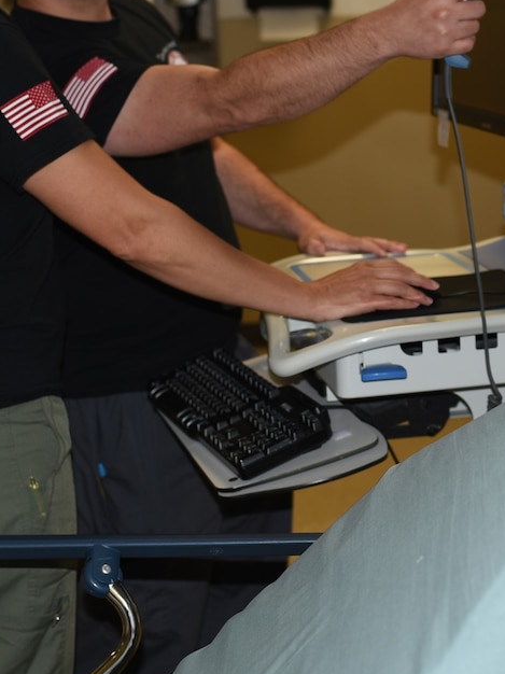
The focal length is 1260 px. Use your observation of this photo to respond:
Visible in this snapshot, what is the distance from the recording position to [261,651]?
1.15 metres

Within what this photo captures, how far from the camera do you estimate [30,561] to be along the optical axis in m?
1.72

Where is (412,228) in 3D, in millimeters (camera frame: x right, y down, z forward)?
(637, -430, 5033)

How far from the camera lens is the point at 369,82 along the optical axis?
488cm

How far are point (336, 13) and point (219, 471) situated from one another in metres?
3.43

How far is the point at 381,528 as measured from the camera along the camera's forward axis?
1134mm

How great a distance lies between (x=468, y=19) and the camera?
170 centimetres

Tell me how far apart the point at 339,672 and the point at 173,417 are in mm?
986

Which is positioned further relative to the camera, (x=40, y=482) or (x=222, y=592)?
(x=222, y=592)

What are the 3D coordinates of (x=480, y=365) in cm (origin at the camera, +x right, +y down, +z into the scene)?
(33, 4, 186)

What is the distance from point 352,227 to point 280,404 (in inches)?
125

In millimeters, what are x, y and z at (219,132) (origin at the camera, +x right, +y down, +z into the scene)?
(-53, -326, 2008)

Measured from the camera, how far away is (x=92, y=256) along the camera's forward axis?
220 cm

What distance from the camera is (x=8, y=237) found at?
5.48 feet

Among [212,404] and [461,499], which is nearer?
[461,499]

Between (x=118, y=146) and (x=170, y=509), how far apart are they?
2.17ft

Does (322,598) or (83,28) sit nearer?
(322,598)

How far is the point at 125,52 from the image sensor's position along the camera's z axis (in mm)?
2252

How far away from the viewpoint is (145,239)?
171 centimetres

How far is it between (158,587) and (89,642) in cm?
26

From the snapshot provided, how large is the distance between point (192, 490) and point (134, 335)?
0.31 meters

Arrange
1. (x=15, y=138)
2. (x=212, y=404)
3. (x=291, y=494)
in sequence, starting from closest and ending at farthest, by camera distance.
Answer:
(x=15, y=138) < (x=212, y=404) < (x=291, y=494)

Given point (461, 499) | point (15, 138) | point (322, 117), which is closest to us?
point (461, 499)
